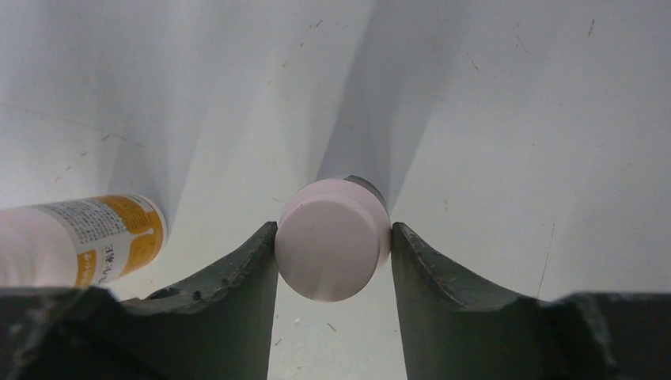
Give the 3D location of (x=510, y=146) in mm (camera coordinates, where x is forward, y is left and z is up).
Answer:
(200, -102, 26)

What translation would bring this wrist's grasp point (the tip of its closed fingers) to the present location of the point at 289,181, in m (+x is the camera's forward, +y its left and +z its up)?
(0.064, 0.030, 0.023)

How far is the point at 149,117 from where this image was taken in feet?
0.715

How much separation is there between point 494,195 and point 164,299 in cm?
18.7

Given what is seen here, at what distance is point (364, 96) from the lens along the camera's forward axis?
0.674 ft

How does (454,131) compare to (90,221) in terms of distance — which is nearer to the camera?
(90,221)

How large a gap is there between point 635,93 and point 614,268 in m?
0.102

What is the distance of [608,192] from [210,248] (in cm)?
24.5

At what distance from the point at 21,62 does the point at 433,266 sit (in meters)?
0.288

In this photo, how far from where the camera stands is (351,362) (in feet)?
0.717

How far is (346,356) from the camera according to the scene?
21.9 centimetres

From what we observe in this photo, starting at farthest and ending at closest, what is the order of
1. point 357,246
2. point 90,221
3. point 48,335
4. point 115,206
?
point 115,206
point 90,221
point 357,246
point 48,335

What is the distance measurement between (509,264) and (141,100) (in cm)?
25.3

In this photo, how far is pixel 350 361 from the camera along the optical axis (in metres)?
0.219

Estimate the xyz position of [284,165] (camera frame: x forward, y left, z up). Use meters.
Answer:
(0.213, 0.034, 0.016)

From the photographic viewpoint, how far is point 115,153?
0.728 ft

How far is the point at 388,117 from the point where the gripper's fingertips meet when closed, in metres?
0.089

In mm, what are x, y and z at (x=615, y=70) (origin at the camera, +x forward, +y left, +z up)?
(192, -158, 69)

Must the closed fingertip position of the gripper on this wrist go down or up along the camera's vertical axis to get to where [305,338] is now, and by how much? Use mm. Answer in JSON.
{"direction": "down", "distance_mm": 78}

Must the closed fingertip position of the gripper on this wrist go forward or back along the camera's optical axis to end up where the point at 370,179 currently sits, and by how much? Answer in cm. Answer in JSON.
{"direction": "forward", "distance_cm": 5.9}

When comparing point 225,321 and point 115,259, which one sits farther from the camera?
point 115,259

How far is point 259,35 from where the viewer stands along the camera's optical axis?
208mm

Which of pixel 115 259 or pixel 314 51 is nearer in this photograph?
pixel 115 259

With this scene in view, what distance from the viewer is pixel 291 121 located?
8.28 inches

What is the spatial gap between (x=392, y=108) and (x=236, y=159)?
10.2cm

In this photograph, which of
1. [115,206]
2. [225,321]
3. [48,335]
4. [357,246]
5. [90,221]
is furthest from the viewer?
[115,206]

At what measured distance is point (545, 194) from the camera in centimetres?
20.0
